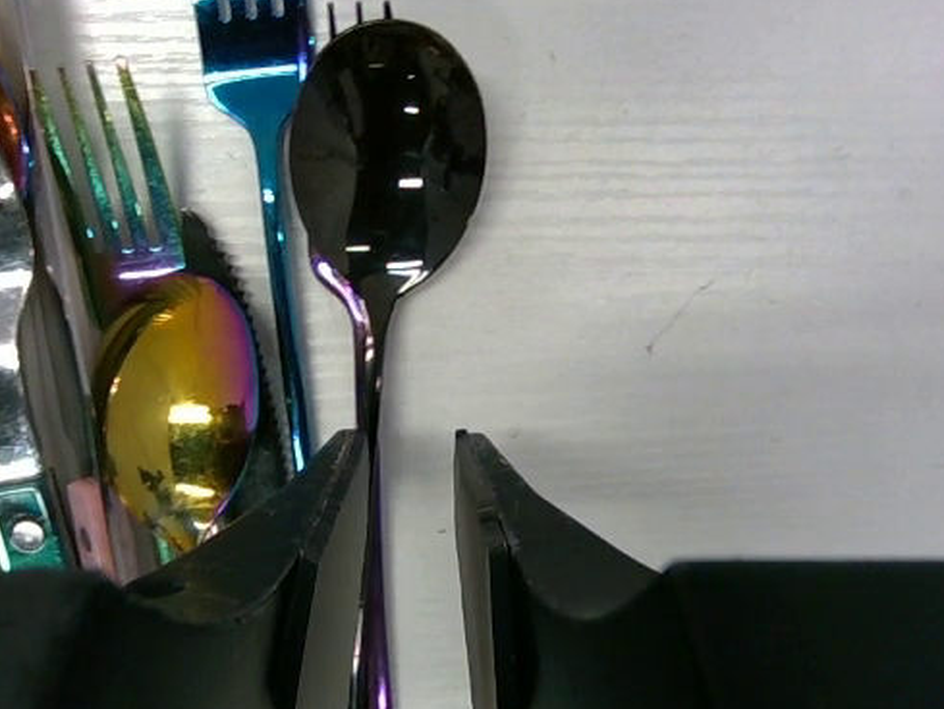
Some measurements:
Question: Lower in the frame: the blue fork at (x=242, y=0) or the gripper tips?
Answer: The gripper tips

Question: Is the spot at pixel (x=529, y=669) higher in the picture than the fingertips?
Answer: No

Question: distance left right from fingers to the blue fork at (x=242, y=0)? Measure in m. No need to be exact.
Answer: 0.03 meters to the left

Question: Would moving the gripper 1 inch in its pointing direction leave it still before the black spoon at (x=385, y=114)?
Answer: Yes

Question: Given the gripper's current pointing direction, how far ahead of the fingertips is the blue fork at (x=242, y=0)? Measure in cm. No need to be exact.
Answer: 7 centimeters

